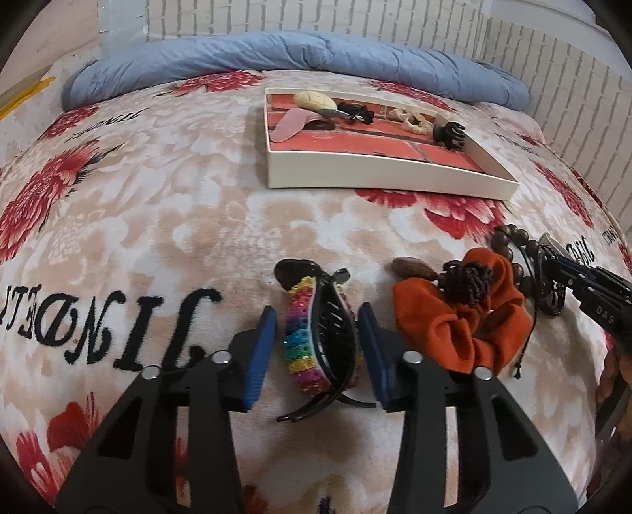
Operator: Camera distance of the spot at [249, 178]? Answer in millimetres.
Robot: 205 mm.
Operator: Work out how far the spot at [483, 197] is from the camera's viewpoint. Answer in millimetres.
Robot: 259 mm.
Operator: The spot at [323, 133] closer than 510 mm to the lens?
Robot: Yes.
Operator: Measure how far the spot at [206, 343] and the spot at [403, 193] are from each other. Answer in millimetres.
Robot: 211 mm.
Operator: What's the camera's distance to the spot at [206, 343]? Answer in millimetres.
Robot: 113 mm.
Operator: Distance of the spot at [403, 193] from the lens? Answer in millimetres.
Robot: 225 mm.
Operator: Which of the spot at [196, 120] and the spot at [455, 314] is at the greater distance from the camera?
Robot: The spot at [196, 120].
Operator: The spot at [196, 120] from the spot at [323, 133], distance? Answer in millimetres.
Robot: 191 mm.
